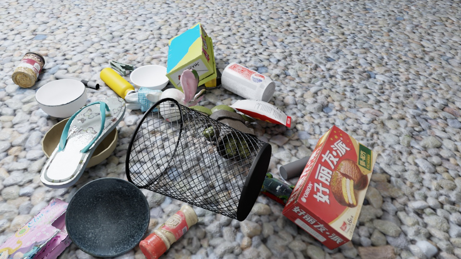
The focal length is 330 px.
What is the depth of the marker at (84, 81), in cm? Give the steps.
Edge pixels: (54, 74), (99, 87)
True size across the view ≈ 13.2 cm
Size in the image = √((99 - 54)² + (87 - 74)²) = 47 px
Distance from the camera = focal length × true size / size in the image = 330 × 13.2 / 47 = 92.7 cm
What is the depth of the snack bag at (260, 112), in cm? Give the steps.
Edge pixels: (232, 104), (291, 121)
True size across the view ≈ 14.9 cm
Size in the image = √((291 - 232)² + (121 - 104)²) = 61 px
Distance from the camera = focal length × true size / size in the image = 330 × 14.9 / 61 = 80.6 cm
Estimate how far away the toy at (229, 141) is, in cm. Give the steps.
Edge pixels: (190, 107), (258, 147)
True size across the view ≈ 17.9 cm
Size in the image = √((258 - 190)² + (147 - 107)²) = 79 px
Distance from the camera = focal length × true size / size in the image = 330 × 17.9 / 79 = 74.8 cm
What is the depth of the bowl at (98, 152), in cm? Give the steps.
Edge pixels: (44, 135), (113, 150)
True size across the view ≈ 15.4 cm
Size in the image = √((113 - 44)² + (150 - 135)²) = 71 px
Distance from the camera = focal length × true size / size in the image = 330 × 15.4 / 71 = 71.6 cm
